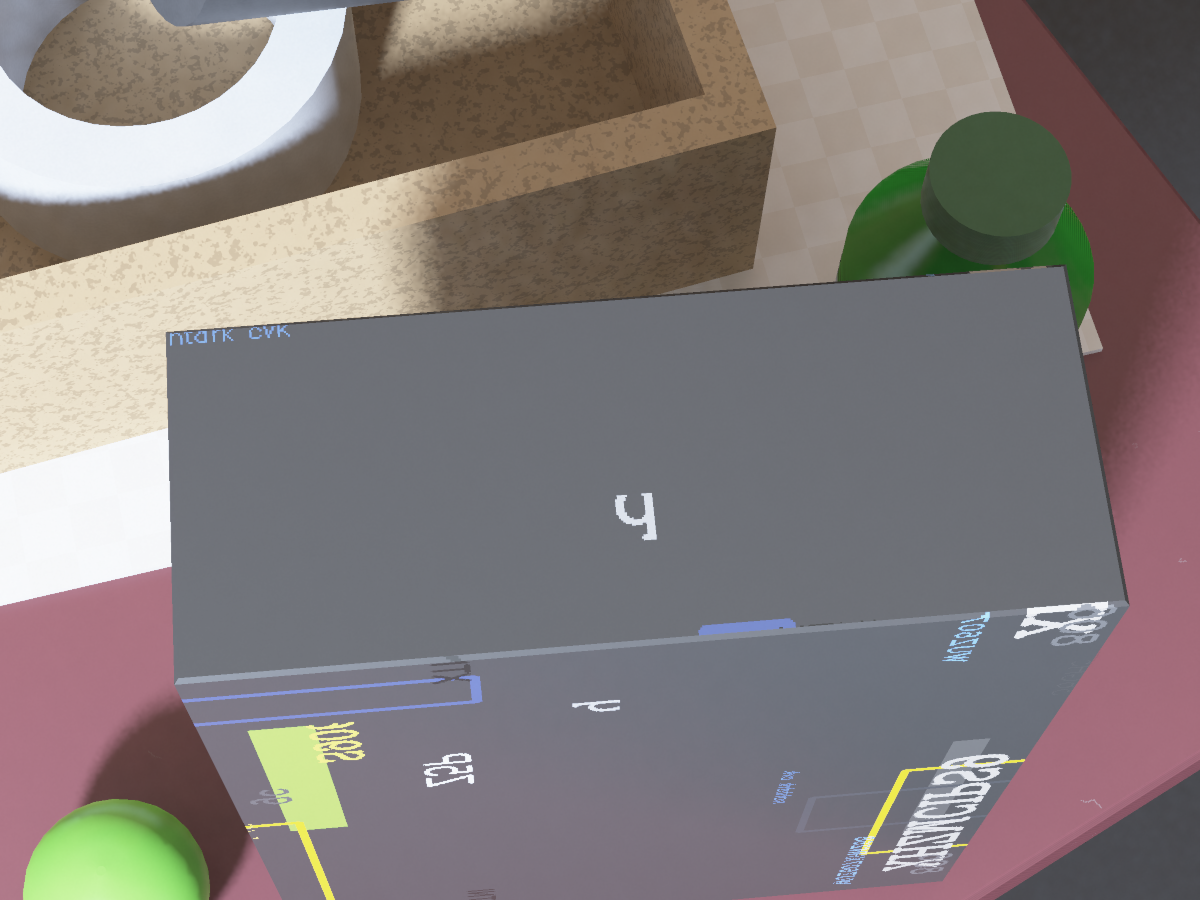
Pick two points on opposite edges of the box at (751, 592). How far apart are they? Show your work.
True size ≈ 15.6 cm
Endpoints: (173, 636), (1121, 565)
Apparent size = √((1121 - 173)² + (636 - 565)²) = 951 px
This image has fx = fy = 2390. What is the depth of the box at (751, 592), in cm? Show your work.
Distance from the camera = focal length · true size / apparent size = 2390 · 15.6 / 951 = 39.2 cm
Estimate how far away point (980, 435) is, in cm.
40.4
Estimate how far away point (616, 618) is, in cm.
39.0
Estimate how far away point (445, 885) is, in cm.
53.8
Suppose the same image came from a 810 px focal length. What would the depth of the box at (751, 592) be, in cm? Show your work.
Distance from the camera = focal length · true size / apparent size = 810 · 15.6 / 951 = 13.3 cm
